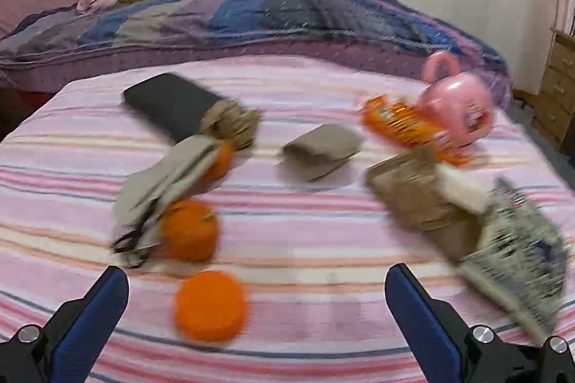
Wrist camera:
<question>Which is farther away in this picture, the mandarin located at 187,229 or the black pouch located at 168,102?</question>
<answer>The black pouch is further away.</answer>
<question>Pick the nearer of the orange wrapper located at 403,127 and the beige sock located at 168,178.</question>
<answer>That would be the beige sock.</answer>
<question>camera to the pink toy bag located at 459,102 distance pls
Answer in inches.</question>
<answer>Its depth is about 10.2 in.</answer>
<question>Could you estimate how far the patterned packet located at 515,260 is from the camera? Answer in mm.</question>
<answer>Looks like 142 mm.</answer>
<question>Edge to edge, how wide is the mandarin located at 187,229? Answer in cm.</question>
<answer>Around 3.6 cm across.</answer>
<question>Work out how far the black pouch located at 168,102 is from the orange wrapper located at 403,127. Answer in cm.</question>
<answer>I get 24.8 cm.</answer>
